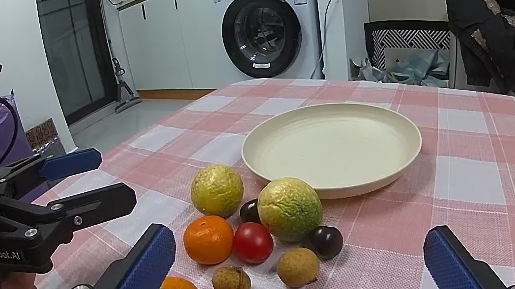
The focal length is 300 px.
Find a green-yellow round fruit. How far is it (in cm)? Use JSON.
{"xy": [289, 205], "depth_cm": 20.9}
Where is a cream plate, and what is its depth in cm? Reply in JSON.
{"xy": [347, 150], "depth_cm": 34.4}
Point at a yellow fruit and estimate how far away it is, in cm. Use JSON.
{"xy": [229, 278], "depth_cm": 17.7}
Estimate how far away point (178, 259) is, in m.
0.22
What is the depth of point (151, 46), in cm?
206.3
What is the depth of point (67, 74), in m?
1.80
